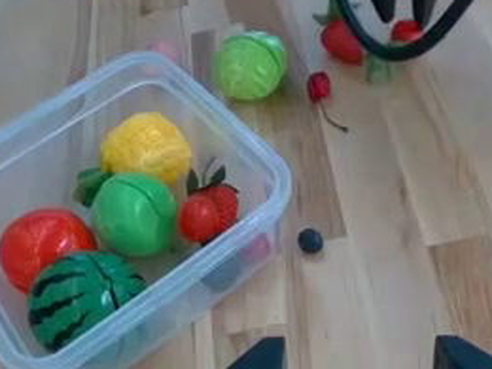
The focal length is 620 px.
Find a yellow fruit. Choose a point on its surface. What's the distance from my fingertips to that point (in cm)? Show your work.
Where the fingertips would meet: pixel (367, 364), depth ≈ 10.9 cm
Yellow fruit: pixel (148, 148), depth ≈ 39.1 cm
Ahead = object depth - fingertip depth = 39.1 - 10.9 = 28.2 cm
Right of the fingertips ≈ -11.2 cm
Down from the fingertips ≈ -8.9 cm
Straight-line distance = √(ahead² + right² + down²) = √(28.2² + (-11.2)² + (-8.9)²) = 31.6 cm
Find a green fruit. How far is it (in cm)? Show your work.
Location: (252, 57)
Opposite edges: (214, 66), (286, 66)
Span in the image = 286 - 214 = 72 px
Actual span ≈ 5.4 cm
Distance = focal length × actual span / span in the image = 620 × 5.4 / 72 = 46.5 cm
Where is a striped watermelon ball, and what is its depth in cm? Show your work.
Location: (89, 282)
Opposite edges: (30, 325), (123, 259)
Span in the image = √((123 - 30)² + (325 - 259)²) = 114 px
Actual span ≈ 5.9 cm
Distance = focal length × actual span / span in the image = 620 × 5.9 / 114 = 32.1 cm
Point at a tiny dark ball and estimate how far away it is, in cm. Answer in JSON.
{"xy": [311, 237], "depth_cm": 38.2}
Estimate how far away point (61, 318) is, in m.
0.318
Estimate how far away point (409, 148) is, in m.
0.418
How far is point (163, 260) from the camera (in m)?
0.389
